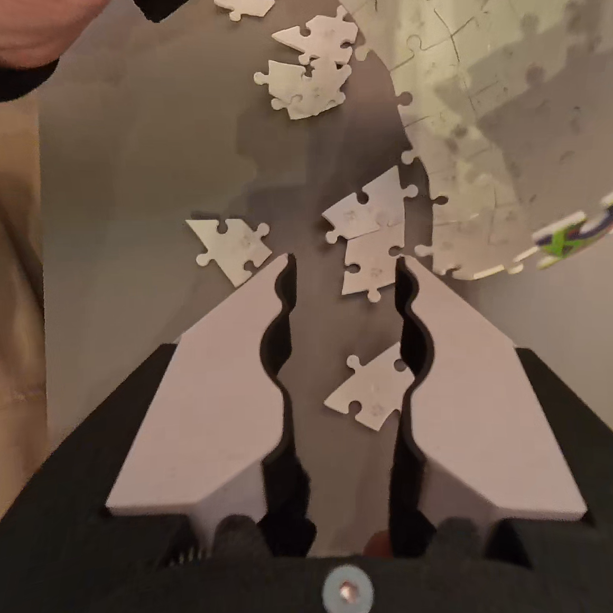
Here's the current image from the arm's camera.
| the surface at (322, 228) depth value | 19.8 cm |
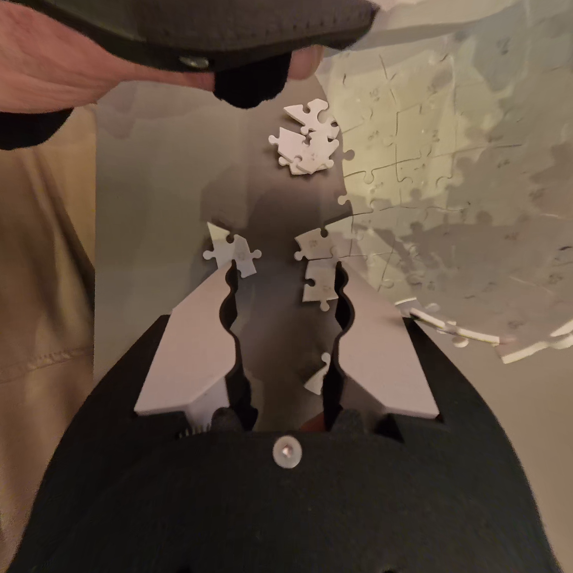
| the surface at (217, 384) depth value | 6.7 cm |
